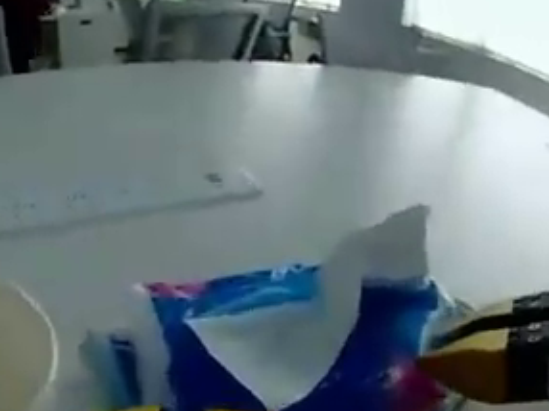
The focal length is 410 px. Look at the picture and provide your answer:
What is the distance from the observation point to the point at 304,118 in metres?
0.494

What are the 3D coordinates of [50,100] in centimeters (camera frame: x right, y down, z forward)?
(-30.9, -15.1, 49.7)

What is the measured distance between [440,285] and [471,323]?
10.1 centimetres

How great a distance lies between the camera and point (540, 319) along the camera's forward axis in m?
0.147

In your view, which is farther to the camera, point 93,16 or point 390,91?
point 93,16

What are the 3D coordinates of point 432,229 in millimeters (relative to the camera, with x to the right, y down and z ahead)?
(130, 19, 314)

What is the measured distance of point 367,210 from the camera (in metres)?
0.327

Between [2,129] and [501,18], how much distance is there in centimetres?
242.0

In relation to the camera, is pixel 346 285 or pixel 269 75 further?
pixel 269 75

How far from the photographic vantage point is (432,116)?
58.2cm

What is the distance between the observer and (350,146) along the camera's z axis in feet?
1.428

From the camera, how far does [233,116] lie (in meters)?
0.477

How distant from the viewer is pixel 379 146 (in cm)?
44.6

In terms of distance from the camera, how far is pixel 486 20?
1.974 meters

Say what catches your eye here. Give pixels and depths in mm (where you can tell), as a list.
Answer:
- long white power strip (85, 202): 295 mm
- blue tissue pack (308, 354)
- white table (240, 143): 412 mm
- white tissue (325, 306)

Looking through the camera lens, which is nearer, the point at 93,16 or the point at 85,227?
the point at 85,227

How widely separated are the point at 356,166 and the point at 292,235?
140mm

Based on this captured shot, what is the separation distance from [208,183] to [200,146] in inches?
2.88
